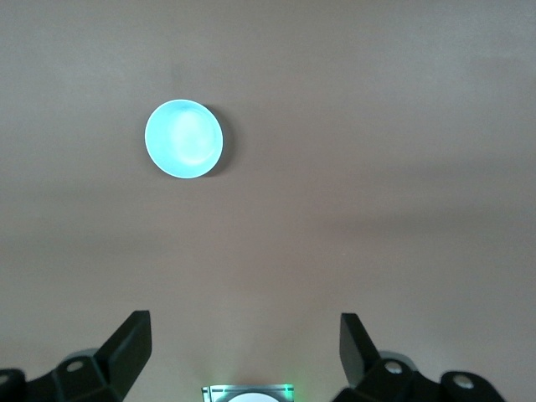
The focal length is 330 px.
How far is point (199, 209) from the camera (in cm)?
57.5
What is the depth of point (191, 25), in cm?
48.9
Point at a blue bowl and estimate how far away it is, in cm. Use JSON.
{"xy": [182, 131], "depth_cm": 53.2}
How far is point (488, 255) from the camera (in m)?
0.59
